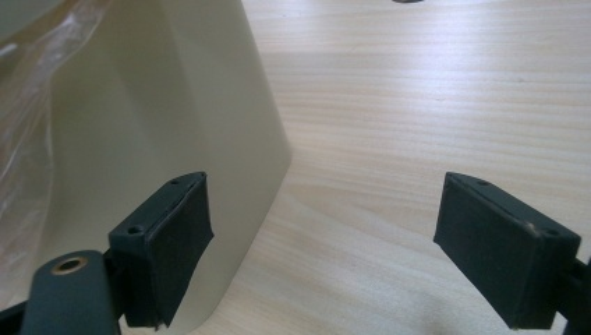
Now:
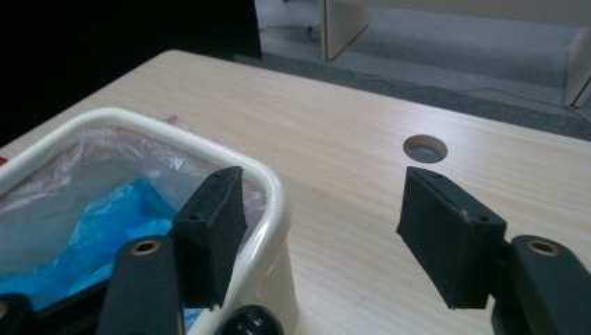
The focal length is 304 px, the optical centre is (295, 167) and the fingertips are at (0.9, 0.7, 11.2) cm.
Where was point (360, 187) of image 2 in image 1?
[346, 39]
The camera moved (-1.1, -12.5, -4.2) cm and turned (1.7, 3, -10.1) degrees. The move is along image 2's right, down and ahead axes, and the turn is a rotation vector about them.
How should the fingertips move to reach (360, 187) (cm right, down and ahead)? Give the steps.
Match in image 1: (346, 39)
Lens distortion: small
Corrected for the turn = (346, 39) rotated by (-1.7, -3, 10.1) degrees = (350, 60)
Parallax in y = 60 - 187 = -127 px
Pixels from centre = 60 - 167 = -107 px
Depth = (focal length * move down - pixels from centre * move ahead) / parallax = (304 * (-12.5) - (-107) * (-4.2)) / (-127) = (-3800 - 449.4) / (-127) = -4249.4 / (-127) = 33.5 cm
Right of the camera = (x - centre x) * depth / focal length = (360 - 295) * 33.5 / 304 = 7.2 cm
Down from the camera = (y - centre y) * depth / focal length = (187 - 167) * 33.5 / 304 = 2.2 cm
From the fingertips = (right, down, depth) - fingertips = (7.2, 2.2, 33.5) - (0.9, 0.7, 11.2) = (6.3, 1.5, 22.3) cm
Would the fingertips close on that exact spot? no
